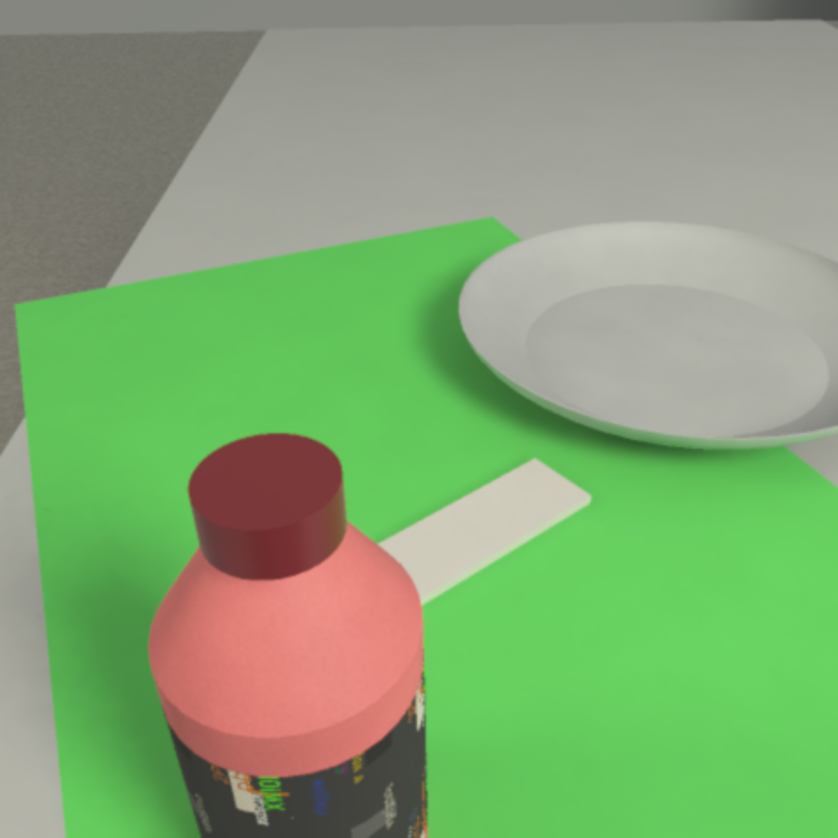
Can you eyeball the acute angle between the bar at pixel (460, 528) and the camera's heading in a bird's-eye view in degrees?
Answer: 52 degrees
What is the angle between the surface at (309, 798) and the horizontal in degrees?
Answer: 90 degrees
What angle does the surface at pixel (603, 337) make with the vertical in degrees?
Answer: 90 degrees
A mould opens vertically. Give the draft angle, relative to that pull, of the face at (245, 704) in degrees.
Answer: 33 degrees
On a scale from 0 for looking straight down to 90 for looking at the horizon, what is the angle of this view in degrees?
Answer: 55 degrees
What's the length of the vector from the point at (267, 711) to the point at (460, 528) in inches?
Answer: 7.2 in
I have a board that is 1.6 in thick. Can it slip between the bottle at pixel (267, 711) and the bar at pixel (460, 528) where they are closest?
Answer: yep
